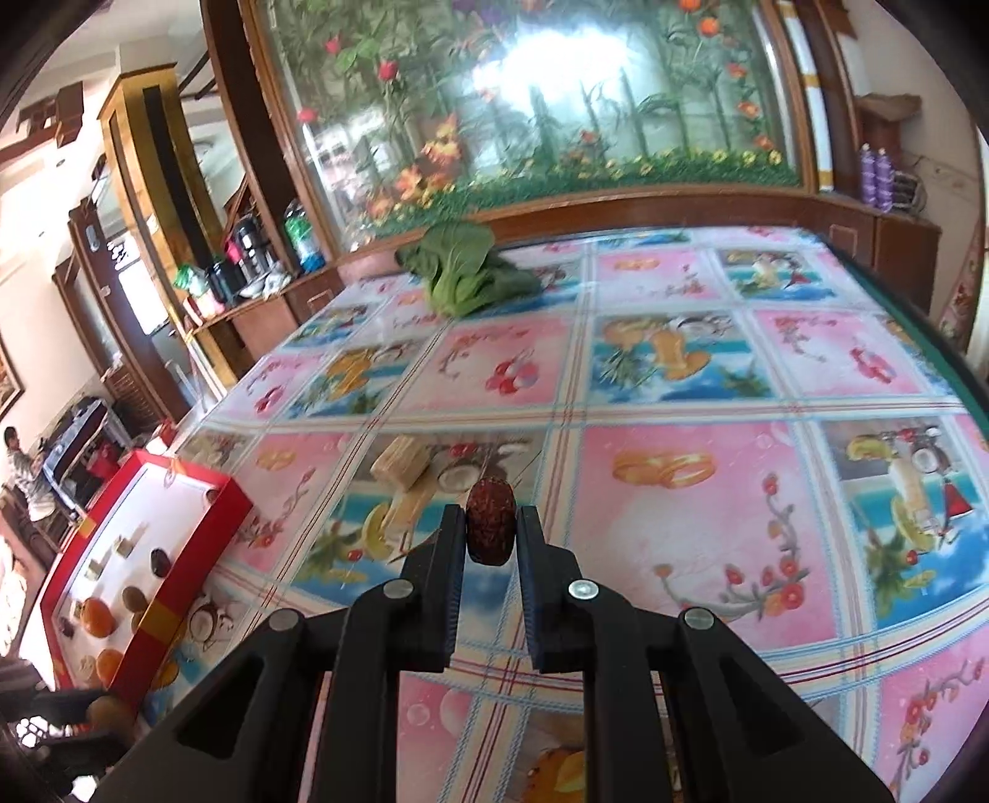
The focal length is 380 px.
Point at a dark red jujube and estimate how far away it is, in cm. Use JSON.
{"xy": [491, 522], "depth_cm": 11.6}
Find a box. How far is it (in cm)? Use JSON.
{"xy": [185, 556], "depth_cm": 17.9}
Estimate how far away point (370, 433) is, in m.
0.272
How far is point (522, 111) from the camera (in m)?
0.931
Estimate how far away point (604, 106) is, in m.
0.865
